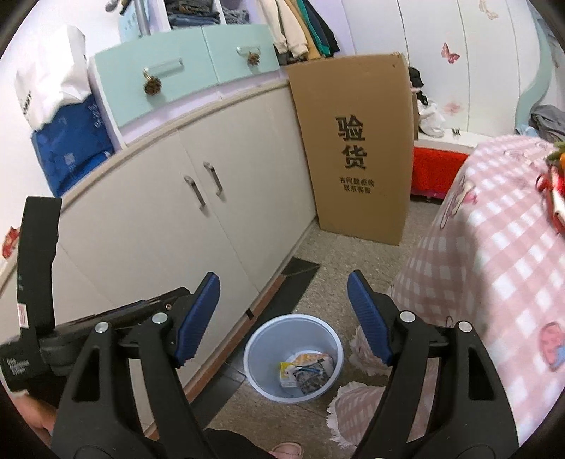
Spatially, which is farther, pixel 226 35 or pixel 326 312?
pixel 326 312

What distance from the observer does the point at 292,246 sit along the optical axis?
0.99 meters

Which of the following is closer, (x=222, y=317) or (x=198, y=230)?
(x=198, y=230)

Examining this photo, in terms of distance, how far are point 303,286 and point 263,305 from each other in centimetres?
19.1

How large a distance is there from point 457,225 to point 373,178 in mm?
745

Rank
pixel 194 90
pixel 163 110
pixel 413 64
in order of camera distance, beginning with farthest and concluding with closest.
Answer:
pixel 413 64
pixel 194 90
pixel 163 110

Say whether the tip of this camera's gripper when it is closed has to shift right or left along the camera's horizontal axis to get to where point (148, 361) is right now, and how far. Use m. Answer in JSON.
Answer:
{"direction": "left", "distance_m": 0.044}

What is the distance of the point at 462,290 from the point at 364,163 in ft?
2.44

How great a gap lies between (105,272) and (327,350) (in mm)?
638

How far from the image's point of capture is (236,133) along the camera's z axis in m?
0.60

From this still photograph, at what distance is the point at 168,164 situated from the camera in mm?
445

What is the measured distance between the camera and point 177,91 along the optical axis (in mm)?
497

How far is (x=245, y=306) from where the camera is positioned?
0.78m

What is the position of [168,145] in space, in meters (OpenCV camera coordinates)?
(-0.266, -0.164, 0.433)

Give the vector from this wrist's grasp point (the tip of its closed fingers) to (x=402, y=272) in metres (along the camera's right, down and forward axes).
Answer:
(0.148, 0.032, 0.108)

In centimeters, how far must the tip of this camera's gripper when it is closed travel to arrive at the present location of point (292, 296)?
80.5

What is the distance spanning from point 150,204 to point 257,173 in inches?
14.80

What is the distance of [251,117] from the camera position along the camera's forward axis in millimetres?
635

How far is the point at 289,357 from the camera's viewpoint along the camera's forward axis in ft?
2.05

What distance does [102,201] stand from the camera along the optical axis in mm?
324

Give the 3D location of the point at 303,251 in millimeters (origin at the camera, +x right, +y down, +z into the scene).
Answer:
(99, 170, 1062)

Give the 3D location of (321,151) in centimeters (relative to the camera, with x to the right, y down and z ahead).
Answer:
(15.4, -26.7, 85.2)

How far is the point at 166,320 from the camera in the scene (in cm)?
6.9

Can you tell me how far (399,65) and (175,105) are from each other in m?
0.69

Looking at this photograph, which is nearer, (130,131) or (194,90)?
(130,131)

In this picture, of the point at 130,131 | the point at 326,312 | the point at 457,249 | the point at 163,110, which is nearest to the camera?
the point at 457,249

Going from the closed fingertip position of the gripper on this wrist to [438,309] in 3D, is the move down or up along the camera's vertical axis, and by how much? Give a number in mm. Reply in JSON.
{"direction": "down", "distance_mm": 46}
